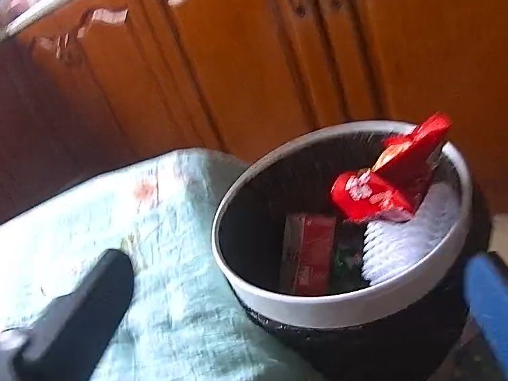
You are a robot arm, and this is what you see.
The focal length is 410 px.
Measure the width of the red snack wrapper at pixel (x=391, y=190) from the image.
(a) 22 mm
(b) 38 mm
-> b
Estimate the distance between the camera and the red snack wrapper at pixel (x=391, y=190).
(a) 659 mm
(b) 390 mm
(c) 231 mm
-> c
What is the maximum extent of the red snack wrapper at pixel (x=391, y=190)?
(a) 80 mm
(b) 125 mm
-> a
